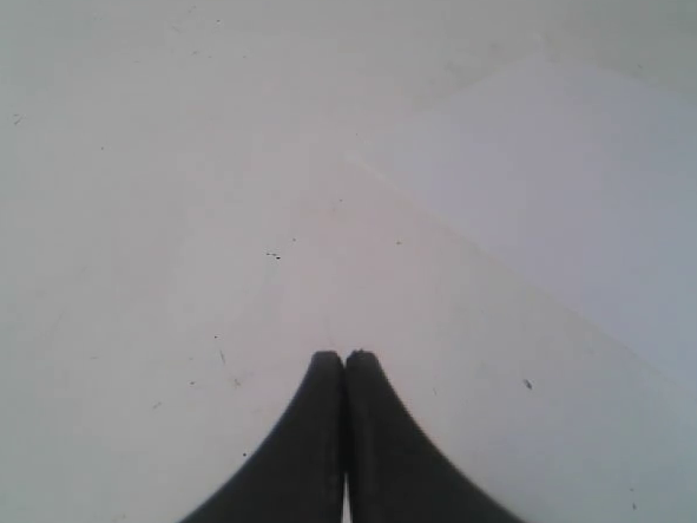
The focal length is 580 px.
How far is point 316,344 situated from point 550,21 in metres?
0.392

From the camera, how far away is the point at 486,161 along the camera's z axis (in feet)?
1.240

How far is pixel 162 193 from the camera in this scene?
1.201 ft

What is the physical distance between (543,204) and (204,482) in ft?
0.780

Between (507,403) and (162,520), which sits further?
(507,403)

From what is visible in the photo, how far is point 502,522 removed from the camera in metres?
0.065

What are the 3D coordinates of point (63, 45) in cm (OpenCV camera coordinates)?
(-25.7, -19.4, 51.5)

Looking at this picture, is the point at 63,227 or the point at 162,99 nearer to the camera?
the point at 63,227

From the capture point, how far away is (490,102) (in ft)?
1.403

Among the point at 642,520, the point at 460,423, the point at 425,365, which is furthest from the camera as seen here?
the point at 425,365

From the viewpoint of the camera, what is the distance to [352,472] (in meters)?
0.091

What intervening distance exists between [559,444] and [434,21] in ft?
1.327

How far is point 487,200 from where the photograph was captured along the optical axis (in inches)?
13.81

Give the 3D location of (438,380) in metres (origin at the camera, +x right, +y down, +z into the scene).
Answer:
(0.040, 0.053, 0.262)

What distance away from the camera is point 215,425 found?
0.820 ft

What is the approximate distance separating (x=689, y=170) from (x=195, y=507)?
0.336 m

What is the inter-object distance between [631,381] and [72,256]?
293 millimetres

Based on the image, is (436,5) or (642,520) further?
(436,5)

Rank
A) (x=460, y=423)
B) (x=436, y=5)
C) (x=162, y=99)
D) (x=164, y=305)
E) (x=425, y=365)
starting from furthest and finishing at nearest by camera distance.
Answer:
(x=436, y=5), (x=162, y=99), (x=164, y=305), (x=425, y=365), (x=460, y=423)

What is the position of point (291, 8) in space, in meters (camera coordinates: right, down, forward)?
(-0.055, -0.243, 0.553)

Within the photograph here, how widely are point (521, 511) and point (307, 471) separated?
0.573 feet

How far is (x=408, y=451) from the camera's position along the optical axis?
3.19 inches

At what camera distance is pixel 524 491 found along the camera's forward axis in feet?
0.745
